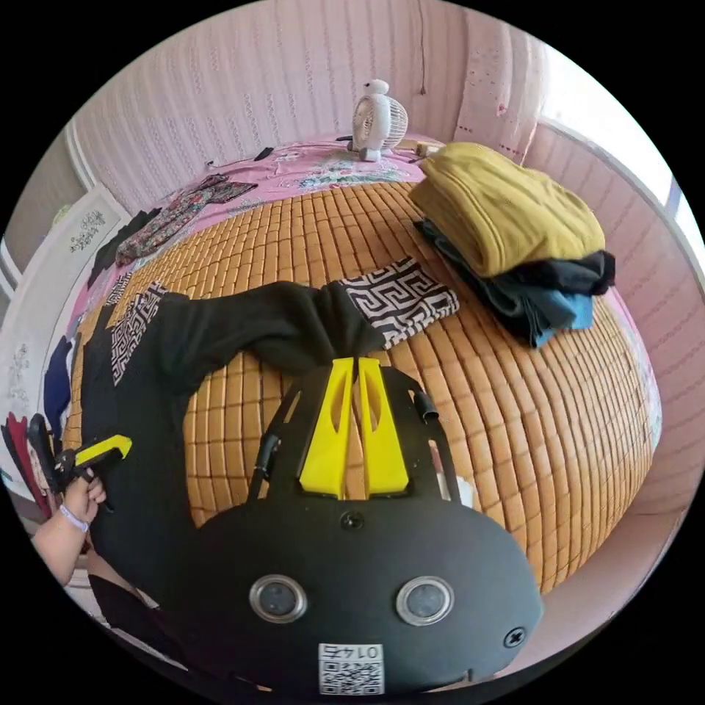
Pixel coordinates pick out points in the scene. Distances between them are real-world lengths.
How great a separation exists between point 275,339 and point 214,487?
6.61 inches

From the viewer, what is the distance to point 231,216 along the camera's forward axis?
0.368 metres

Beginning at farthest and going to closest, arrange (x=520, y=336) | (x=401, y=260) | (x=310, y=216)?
(x=310, y=216) → (x=401, y=260) → (x=520, y=336)

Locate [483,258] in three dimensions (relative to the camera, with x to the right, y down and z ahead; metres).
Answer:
(0.119, -0.093, 0.155)

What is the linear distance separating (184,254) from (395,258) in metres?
0.448

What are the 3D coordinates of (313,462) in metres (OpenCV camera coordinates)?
(-0.014, 0.035, 0.064)

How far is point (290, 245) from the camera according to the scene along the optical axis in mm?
285

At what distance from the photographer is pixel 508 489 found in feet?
0.441

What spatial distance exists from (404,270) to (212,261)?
1.075 feet

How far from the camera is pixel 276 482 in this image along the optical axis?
5.6cm

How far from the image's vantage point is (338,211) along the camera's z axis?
1.052ft

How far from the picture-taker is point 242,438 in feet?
0.572

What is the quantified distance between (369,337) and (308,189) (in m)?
0.446

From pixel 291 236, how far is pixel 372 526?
369mm

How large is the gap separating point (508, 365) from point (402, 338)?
120 mm

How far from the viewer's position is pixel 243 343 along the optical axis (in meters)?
0.207

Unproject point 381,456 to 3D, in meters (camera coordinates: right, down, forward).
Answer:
(0.009, 0.033, 0.065)

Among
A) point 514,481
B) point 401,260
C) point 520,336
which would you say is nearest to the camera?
point 514,481

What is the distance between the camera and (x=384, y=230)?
0.283 metres

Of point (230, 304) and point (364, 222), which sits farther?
point (364, 222)

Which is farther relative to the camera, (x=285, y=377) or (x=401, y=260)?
(x=401, y=260)

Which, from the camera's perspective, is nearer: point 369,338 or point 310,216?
point 369,338

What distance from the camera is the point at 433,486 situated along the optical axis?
0.180 feet
